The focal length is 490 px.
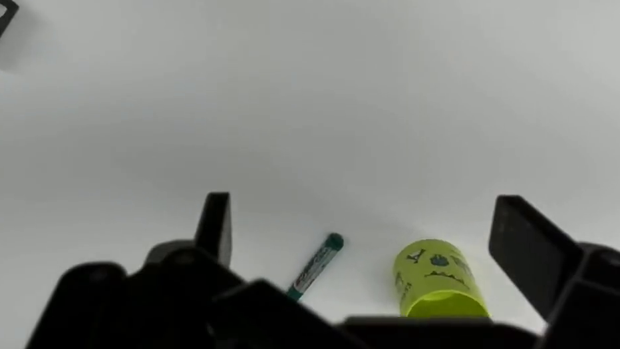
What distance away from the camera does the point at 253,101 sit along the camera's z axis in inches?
20.30

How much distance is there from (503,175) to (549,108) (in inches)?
3.19

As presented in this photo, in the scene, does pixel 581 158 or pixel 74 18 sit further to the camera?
pixel 581 158

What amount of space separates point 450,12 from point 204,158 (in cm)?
29.7

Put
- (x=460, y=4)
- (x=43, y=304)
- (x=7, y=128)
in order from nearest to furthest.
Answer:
(x=460, y=4) → (x=7, y=128) → (x=43, y=304)

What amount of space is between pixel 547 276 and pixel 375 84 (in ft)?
1.263

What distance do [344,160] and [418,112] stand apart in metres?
0.092

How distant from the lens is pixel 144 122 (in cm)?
53.1

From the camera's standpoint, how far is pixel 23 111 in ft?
1.753

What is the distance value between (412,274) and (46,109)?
0.443 metres

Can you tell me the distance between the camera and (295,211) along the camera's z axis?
1.863 ft

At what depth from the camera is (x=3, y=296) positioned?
2.134ft

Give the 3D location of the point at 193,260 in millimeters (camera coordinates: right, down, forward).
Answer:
(-27, 20, 114)

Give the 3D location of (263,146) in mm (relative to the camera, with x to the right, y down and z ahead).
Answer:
(-52, -31, 537)

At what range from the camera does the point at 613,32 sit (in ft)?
1.546

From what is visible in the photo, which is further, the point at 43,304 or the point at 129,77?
the point at 43,304

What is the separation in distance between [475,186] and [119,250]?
431mm

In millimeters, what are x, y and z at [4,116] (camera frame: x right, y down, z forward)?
(-354, -66, 538)

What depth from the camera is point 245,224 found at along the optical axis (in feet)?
1.899

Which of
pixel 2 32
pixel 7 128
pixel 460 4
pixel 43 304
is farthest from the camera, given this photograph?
pixel 43 304

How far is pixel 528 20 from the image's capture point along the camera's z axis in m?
0.470

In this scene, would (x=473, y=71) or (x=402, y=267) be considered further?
(x=402, y=267)

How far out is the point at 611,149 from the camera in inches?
20.40
